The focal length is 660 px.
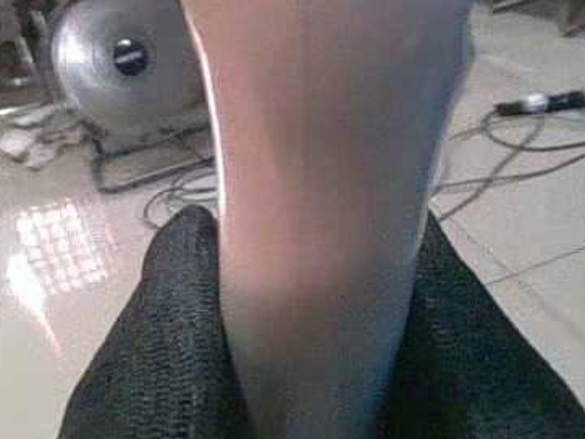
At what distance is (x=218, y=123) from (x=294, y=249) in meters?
0.01

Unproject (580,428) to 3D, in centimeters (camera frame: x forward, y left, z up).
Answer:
(6.5, -2.7, -2.0)

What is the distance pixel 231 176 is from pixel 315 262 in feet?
0.03

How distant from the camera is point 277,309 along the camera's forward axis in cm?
6.1

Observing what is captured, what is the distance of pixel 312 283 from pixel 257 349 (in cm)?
1.0

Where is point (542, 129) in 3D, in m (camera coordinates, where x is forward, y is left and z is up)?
(1.550, -0.569, 0.206)

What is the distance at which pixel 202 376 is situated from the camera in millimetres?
62

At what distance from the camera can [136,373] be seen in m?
0.06

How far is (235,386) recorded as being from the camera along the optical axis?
66 mm

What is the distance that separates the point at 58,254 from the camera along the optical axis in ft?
4.62

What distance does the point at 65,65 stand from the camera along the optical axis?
4.945 feet

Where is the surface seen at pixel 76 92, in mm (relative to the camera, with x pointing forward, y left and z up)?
(1529, 514, 301)

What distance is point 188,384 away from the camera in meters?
0.06

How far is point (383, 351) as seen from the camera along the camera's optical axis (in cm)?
6.7

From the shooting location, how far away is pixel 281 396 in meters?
0.07
